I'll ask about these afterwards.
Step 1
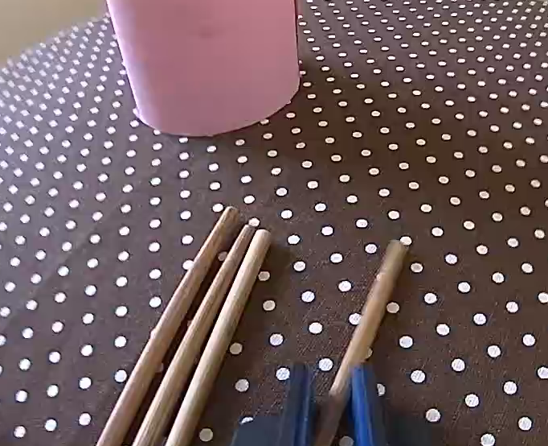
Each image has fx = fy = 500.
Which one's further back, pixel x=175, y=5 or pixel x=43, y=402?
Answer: pixel x=175, y=5
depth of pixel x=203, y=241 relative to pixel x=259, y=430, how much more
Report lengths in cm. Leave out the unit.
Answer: 7.2
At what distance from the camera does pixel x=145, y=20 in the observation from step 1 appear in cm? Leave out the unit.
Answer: 17.4
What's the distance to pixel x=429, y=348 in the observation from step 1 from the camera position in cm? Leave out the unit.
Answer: 13.0
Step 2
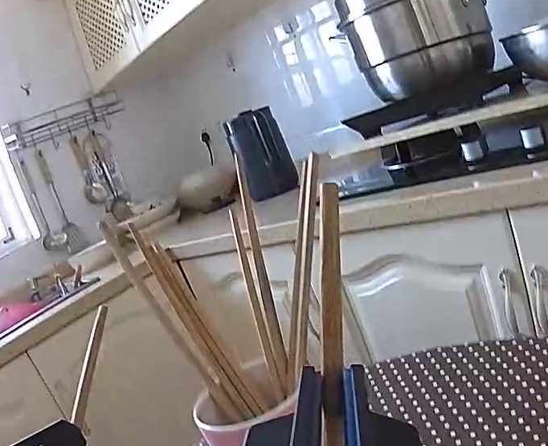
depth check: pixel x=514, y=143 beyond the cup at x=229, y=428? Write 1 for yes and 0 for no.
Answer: 1
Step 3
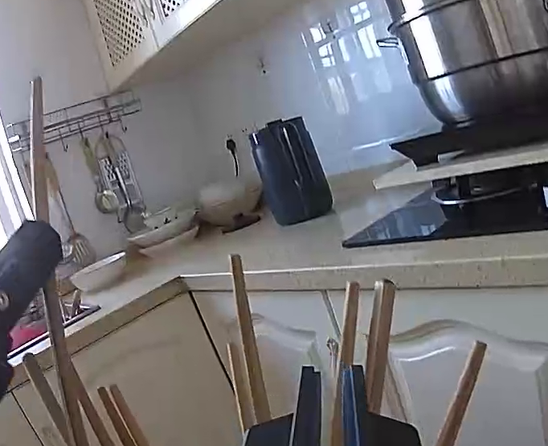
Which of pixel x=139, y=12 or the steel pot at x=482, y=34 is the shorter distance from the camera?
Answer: steel pot at x=482, y=34
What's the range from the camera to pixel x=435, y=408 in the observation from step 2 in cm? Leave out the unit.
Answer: 37.1
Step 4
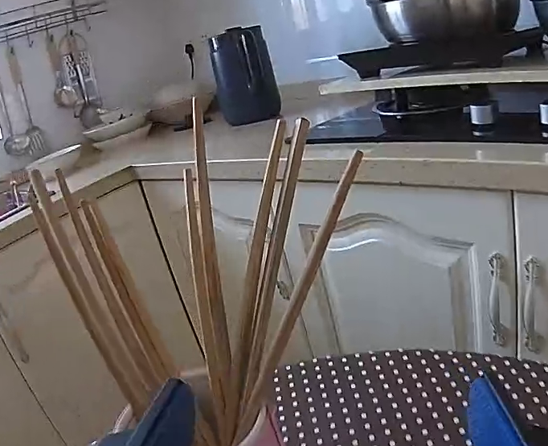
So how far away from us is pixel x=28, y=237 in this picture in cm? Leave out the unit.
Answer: 92.2
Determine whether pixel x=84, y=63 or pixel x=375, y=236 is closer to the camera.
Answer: pixel x=375, y=236
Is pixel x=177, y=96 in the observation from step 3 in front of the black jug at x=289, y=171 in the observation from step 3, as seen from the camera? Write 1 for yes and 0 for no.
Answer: 0
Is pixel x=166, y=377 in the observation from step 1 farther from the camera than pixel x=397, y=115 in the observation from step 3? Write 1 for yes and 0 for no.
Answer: 0
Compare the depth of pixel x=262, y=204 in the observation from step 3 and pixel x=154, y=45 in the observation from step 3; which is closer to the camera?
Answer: pixel x=154, y=45 in the observation from step 3
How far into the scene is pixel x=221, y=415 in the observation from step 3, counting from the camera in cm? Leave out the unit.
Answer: 106.0
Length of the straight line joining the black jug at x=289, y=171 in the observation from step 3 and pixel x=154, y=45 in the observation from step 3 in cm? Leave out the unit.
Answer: 56.8
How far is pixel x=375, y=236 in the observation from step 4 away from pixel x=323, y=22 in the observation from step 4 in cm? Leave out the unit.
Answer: 83.2
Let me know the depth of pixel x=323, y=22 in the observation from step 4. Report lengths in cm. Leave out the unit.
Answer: 130.5
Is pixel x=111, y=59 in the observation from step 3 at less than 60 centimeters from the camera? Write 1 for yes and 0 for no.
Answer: 0
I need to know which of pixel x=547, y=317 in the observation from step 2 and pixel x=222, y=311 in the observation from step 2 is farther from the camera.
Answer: pixel x=222, y=311 in the observation from step 2
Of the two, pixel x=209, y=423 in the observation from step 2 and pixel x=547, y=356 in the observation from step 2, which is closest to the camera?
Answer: pixel x=209, y=423 in the observation from step 2
